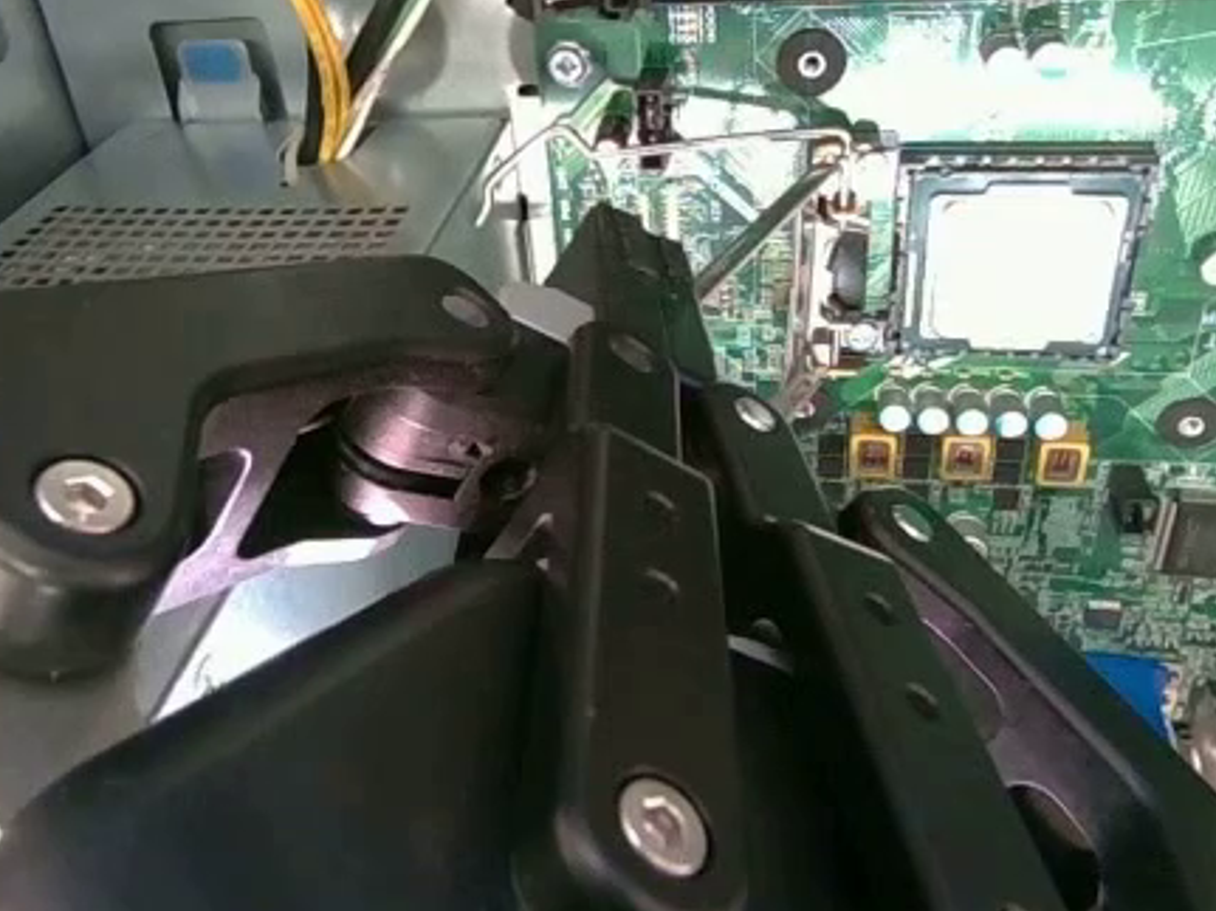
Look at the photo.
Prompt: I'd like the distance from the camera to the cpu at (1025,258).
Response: Looking through the camera, the cpu at (1025,258) is about 20.2 centimeters away.

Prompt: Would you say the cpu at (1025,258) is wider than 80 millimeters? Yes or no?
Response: no

